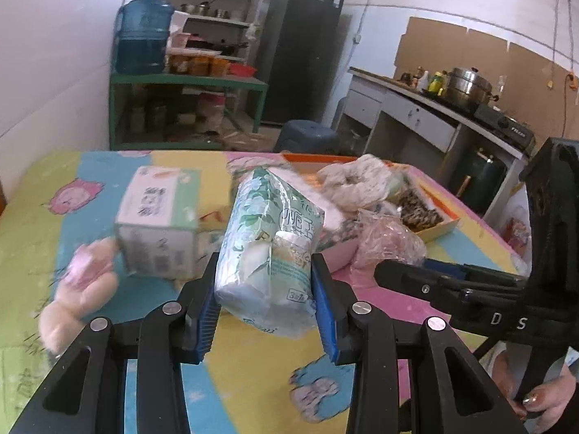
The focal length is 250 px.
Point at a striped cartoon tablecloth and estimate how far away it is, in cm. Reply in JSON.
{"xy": [257, 371], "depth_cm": 15.7}
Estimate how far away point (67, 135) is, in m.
0.489
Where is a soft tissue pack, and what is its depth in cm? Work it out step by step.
Position in the image: (270, 237)
Edges: (221, 247), (312, 255)
Apparent size = √((312 − 221)² + (255 − 247)²) = 91 px
True size ≈ 4.0 cm
Depth = focal length × true size ÷ apparent size = 250 × 4.0 ÷ 91 = 11.0 cm
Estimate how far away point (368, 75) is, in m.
1.319
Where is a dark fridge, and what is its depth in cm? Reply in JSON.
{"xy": [302, 48], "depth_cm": 208.5}
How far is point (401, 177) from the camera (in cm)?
40.1
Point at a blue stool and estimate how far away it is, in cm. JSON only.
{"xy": [307, 134], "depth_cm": 121.7}
